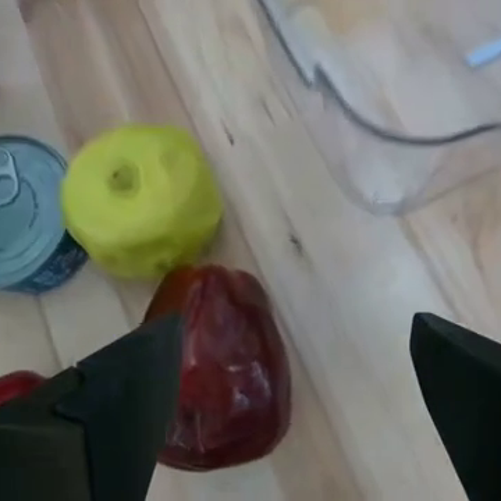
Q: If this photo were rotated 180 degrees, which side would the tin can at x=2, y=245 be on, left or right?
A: right
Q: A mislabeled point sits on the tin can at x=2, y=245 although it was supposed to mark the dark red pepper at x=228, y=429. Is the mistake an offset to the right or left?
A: left
